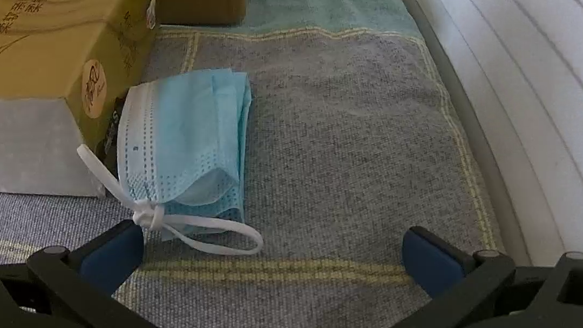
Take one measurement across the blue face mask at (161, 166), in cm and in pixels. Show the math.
Actual size ≈ 5.5 cm
Endpoints: (93, 172), (243, 160)
Size in the image = √((243 - 93)² + (172 - 160)²) = 150 px
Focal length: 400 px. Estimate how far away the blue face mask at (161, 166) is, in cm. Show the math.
Distance from the camera = focal length · actual size / size in the image = 400 · 5.5 / 150 = 14.7 cm
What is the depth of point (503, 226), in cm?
16.8
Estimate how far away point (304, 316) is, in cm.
13.1
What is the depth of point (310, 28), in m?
0.249
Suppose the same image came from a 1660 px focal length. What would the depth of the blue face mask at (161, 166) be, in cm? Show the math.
Distance from the camera = focal length · actual size / size in the image = 1660 · 5.5 / 150 = 60.9 cm
